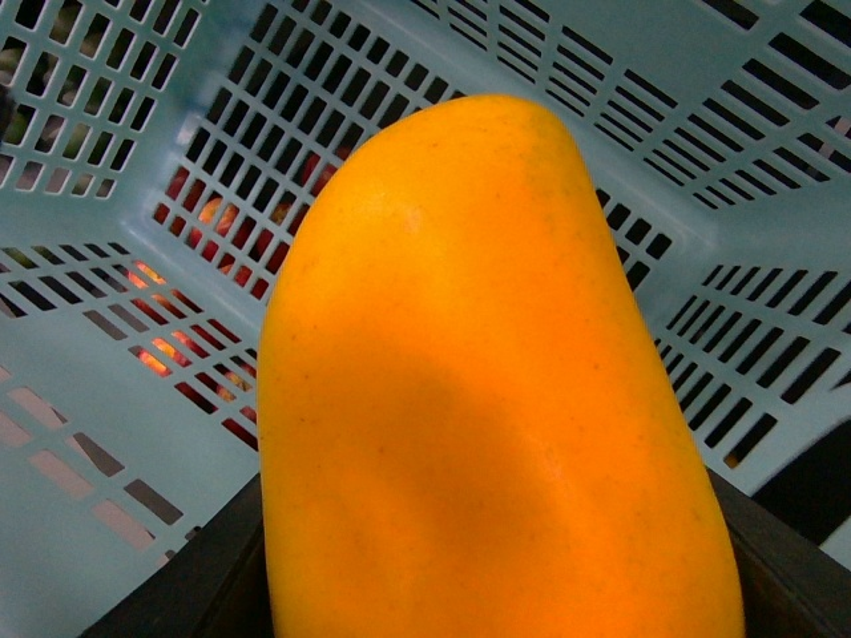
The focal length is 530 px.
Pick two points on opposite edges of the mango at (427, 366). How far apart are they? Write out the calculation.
True span ≈ 5.5 cm
Edge pixels: (259, 366), (661, 366)
Apparent span = 661 − 259 = 402 px
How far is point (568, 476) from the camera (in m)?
0.061
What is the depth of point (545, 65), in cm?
25.6
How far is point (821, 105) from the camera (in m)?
0.183
